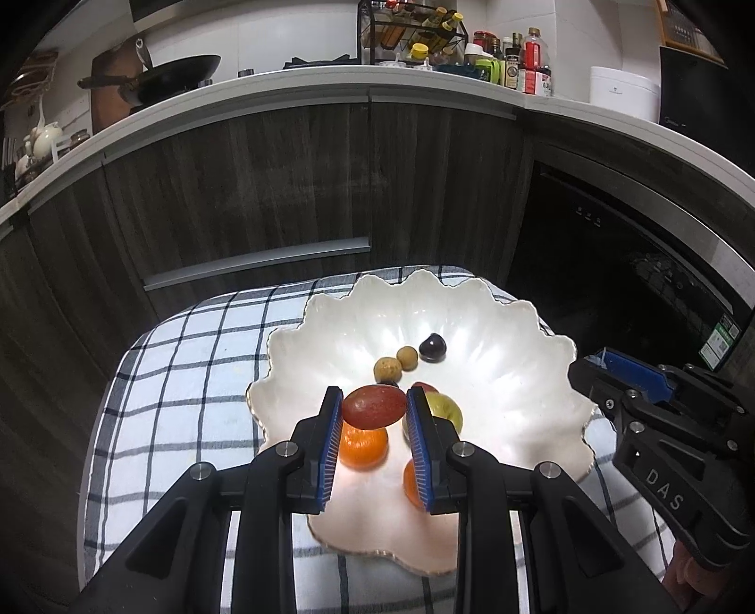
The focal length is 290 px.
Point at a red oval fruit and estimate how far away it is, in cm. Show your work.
Pixel: (376, 405)
Edges: (370, 384), (378, 428)
Apparent span = sqrt((378 - 370)^2 + (428 - 384)^2) = 45 px
Real span ≈ 1.8 cm
Distance = focal length * real span / apparent span = 290 * 1.8 / 45 = 11.6 cm
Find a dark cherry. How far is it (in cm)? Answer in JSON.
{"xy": [433, 346], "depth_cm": 29.3}
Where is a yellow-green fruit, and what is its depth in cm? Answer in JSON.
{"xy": [441, 404], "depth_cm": 21.0}
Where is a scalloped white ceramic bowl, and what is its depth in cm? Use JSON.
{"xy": [504, 371], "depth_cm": 27.7}
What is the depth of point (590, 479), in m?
0.182
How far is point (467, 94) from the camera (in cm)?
45.0
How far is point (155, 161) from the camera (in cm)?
39.3
